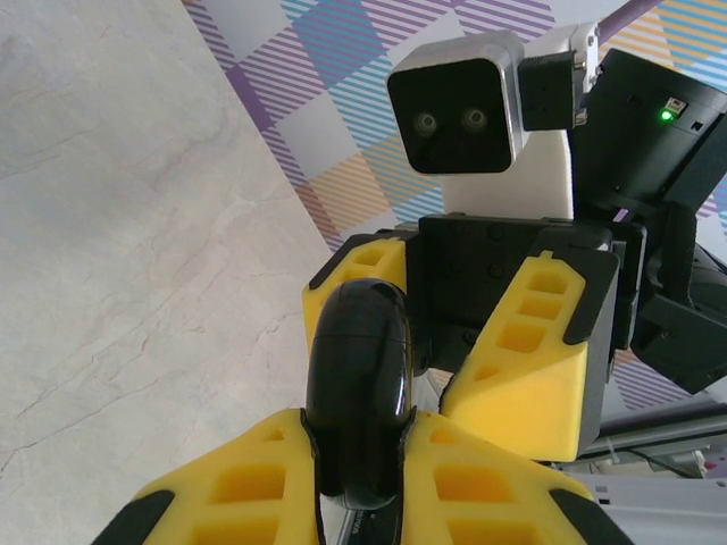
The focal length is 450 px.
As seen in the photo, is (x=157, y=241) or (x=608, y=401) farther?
(x=608, y=401)

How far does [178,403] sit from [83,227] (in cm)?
13.4

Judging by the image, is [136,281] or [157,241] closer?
[136,281]

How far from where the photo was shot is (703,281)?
0.220 meters

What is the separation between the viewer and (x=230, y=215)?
429 mm

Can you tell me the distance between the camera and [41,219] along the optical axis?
0.886 feet

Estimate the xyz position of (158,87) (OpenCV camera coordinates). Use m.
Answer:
(-0.182, -0.171, 0.406)

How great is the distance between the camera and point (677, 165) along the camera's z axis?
201 mm

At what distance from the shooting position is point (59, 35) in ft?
1.087

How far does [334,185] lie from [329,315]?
1.820 ft

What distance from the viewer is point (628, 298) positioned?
0.499 feet

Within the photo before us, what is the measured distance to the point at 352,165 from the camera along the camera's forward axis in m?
0.607

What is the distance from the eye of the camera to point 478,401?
4.18 inches

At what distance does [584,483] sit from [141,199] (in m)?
0.415

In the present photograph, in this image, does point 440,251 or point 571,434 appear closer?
point 571,434

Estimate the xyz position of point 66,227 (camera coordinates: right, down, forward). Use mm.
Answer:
(-185, -30, 282)

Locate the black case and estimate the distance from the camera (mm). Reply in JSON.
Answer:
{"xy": [361, 376], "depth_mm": 77}

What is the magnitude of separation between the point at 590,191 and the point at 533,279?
10.7 centimetres
